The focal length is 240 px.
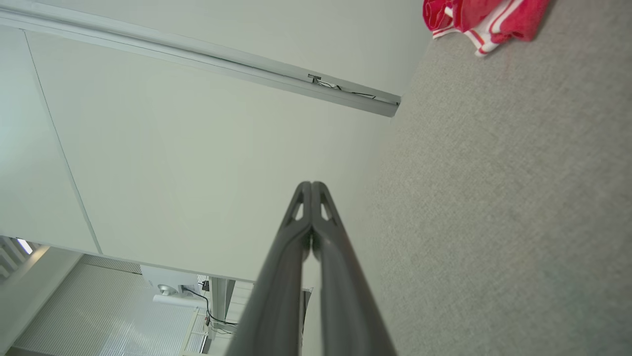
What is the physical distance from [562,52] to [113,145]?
1.01 meters

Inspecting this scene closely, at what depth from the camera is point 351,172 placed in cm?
81.2

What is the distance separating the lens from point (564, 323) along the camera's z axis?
0.12m

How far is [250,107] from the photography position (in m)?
0.69

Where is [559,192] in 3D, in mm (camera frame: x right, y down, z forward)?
(135, 11, 129)

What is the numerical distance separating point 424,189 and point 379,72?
1.540 ft

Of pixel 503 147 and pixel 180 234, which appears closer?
pixel 503 147

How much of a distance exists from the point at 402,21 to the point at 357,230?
1.596 ft

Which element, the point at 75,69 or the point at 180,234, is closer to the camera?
the point at 75,69

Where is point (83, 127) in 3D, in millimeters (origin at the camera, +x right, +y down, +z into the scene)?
(-712, -140, 728)

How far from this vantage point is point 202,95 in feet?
2.19

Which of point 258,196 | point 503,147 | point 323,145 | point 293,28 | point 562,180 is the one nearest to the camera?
point 562,180

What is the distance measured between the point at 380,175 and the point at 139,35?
662 millimetres

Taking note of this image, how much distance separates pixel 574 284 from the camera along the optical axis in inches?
4.49

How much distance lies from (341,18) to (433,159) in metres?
0.46

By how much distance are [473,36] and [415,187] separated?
5.99 inches

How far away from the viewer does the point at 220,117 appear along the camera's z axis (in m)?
0.71

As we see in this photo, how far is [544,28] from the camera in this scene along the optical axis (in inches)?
6.18

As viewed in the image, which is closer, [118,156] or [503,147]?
[503,147]

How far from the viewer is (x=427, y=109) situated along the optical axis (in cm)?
28.4

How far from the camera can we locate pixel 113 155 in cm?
78.9

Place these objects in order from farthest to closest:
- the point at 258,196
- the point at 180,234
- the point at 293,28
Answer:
the point at 180,234 > the point at 258,196 > the point at 293,28

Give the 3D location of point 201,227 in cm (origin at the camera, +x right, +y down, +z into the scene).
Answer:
(-46.4, 22.1, 99.2)
